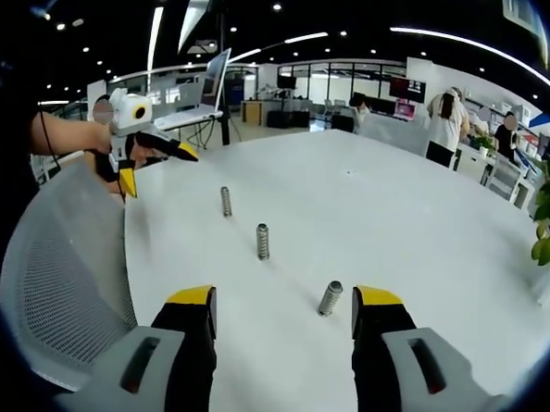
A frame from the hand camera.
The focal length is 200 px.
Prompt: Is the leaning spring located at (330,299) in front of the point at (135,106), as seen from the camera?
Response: Yes

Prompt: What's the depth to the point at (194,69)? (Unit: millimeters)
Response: 4250

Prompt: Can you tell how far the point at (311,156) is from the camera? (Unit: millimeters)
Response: 664

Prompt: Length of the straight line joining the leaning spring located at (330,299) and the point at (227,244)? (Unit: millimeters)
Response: 179

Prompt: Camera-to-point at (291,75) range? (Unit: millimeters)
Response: 5210

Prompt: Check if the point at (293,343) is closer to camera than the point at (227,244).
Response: Yes

